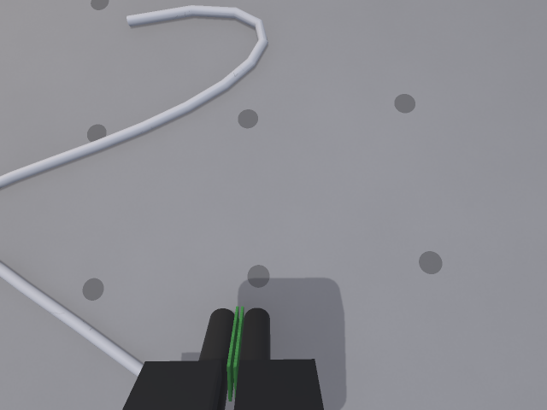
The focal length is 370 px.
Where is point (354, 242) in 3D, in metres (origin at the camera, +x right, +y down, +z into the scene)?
(0.028, 0.013, 0.132)

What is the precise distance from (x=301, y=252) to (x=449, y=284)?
51 mm

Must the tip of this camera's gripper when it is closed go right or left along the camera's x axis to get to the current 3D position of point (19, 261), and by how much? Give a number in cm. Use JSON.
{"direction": "left", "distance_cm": 8.3}

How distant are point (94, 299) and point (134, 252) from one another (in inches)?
0.84

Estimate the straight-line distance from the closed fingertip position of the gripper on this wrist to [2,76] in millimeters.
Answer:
139

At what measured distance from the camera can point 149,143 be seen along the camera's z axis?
0.144 metres

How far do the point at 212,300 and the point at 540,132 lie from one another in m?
0.132

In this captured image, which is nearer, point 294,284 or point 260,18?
point 294,284

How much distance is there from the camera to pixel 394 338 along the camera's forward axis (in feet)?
0.409

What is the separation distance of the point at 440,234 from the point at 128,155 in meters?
0.118

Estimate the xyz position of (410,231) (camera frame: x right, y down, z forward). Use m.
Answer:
(0.048, 0.009, 0.131)

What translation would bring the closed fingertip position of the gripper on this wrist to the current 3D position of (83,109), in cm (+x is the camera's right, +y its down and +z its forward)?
(-6.5, -7.7, 2.3)

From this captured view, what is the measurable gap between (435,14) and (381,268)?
0.102m

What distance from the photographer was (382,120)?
140 mm

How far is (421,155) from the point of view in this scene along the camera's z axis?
0.137 m

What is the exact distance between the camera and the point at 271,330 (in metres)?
0.127

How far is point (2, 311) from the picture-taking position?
13.4 cm

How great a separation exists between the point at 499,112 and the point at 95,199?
15.4 centimetres

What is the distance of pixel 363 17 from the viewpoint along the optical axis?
5.89 inches

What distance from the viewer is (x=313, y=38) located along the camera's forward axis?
14.9cm

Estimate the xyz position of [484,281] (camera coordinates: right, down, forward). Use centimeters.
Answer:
(7.1, 2.6, 12.6)

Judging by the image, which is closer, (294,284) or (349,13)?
(294,284)

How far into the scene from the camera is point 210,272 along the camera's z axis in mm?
133
